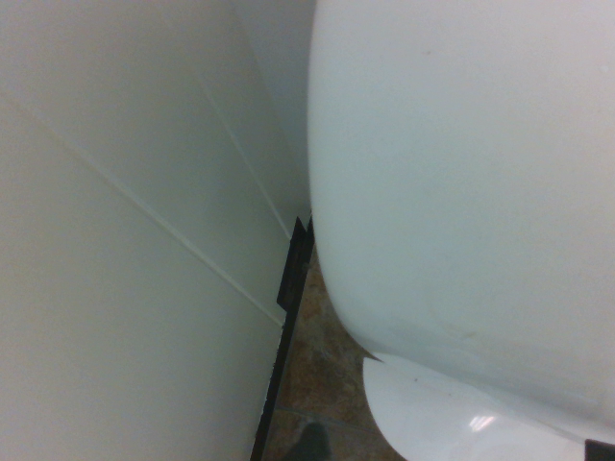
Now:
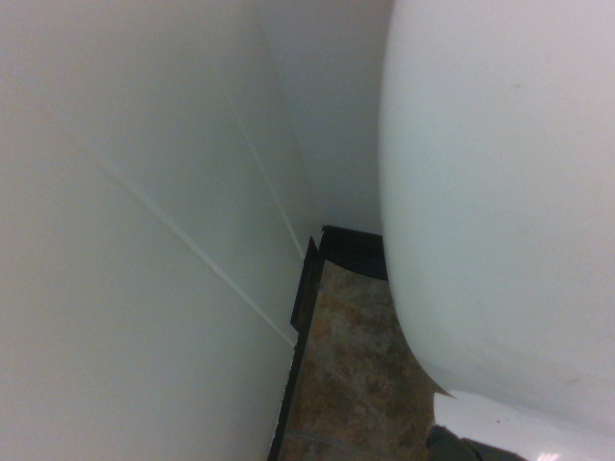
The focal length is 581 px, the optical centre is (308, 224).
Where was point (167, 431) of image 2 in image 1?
[143, 403]
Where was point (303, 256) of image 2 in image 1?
[289, 237]
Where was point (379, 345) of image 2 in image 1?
hidden
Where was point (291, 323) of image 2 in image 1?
[278, 302]
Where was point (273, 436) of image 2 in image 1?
[261, 412]
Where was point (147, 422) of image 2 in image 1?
[121, 393]
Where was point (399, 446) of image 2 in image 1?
hidden
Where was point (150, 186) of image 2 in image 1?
[114, 164]
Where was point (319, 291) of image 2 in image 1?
[309, 272]
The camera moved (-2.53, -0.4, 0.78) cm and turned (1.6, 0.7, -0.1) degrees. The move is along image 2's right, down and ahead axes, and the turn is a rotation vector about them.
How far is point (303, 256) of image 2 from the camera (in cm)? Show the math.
Match in image 1: (289, 237)
Lens distortion: small
Corrected for the turn = (289, 237) rotated by (-1.6, -0.7, 0.1) degrees = (282, 253)
Disparity in x = 282 - 303 = -21 px
Pixels from centre = 282 - 308 = -26 px
Depth = (focal length * move right - pixels from centre * move ahead) / disparity = (581 * (-2.53) - (-26) * 0.78) / (-21) = (-1469.93 - (-20.28)) / (-21) = -1449.65 / (-21) = 69.0 cm
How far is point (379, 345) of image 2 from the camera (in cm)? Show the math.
Match in image 1: hidden, so can't triangulate
Depth ~ 86.0 cm
